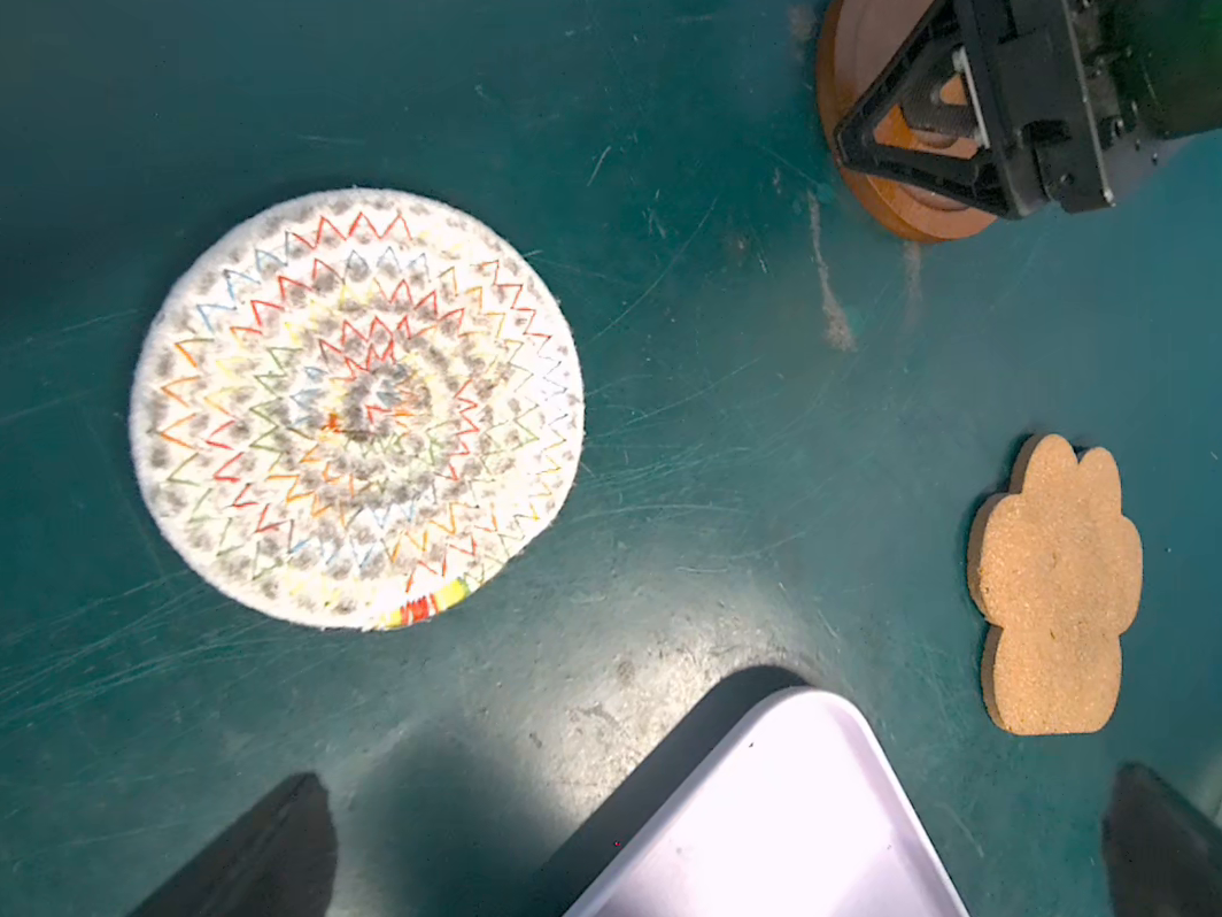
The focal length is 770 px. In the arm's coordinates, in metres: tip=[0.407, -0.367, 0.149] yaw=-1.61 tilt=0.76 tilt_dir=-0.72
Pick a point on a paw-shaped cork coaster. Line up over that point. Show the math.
Paw-shaped cork coaster: at (1056, 548)
Where the gripper would land: (449, 608)
Error right in the picture ≈ 0.256 m
Error up in the picture ≈ -0.002 m
Picture right, in the arm's axes = (cos(yaw), sin(yaw)) = (cos(-1.61), sin(-1.61)) = (-0.039, -0.999)
Picture up, in the arm's axes = (-sin(yaw), cos(yaw)) = (0.999, -0.039)
Move = error right × picture right + error up × picture up = 0.256 × (-0.039, -0.999) + (-0.002) × (0.999, -0.039) = (-0.012, -0.256) m
New position = tip + move = (0.407, -0.367) + (-0.012, -0.256) = (0.395, -0.623) m
Distance to move = √((-0.012)² + (-0.256)²) = 0.256 m
Lined up before moving (within 0.02 m)? 0.256 ≥ 0.02, so no
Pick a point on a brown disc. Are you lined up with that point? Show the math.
Brown disc: at (880, 7)
Where the gripper would land: (449, 608)
Error right in the picture ≈ 0.146 m
Error up in the picture ≈ 0.193 m
Picture right, in the arm's axes = (cos(yaw), sin(yaw)) = (cos(-1.61), sin(-1.61)) = (-0.039, -0.999)
Picture up, in the arm's axes = (-sin(yaw), cos(yaw)) = (0.999, -0.039)
Move = error right × picture right + error up × picture up = 0.146 × (-0.039, -0.999) + 0.193 × (0.999, -0.039) = (0.187, -0.153) m
New position = tip + move = (0.407, -0.367) + (0.187, -0.153) = (0.594, -0.520) m
Distance to move = √(0.187² + (-0.153)²) = 0.242 m
Lined up (within 0.02 m)? 0.242 ≥ 0.02, so no
